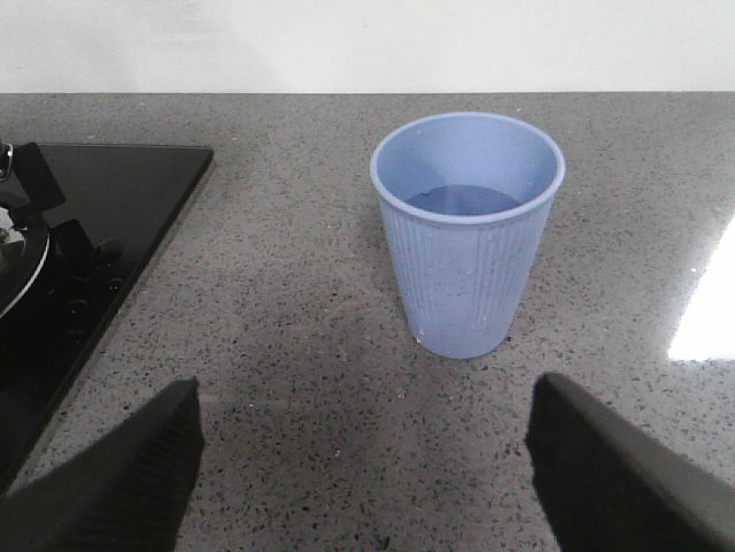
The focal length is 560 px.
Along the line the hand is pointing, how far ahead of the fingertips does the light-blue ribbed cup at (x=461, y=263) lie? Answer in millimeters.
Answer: 119 millimeters
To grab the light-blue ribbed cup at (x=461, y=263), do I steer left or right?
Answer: Right
